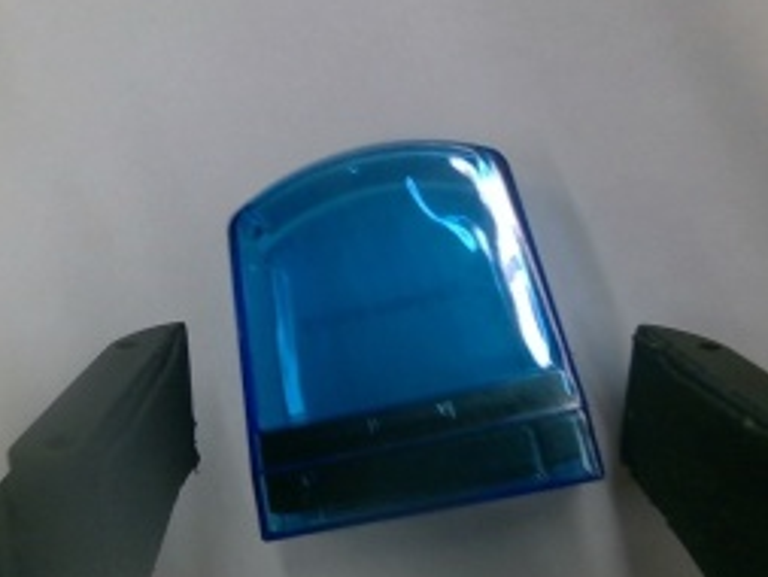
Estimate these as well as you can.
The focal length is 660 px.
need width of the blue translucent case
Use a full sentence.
The blue translucent case measures 0.046 meters across.
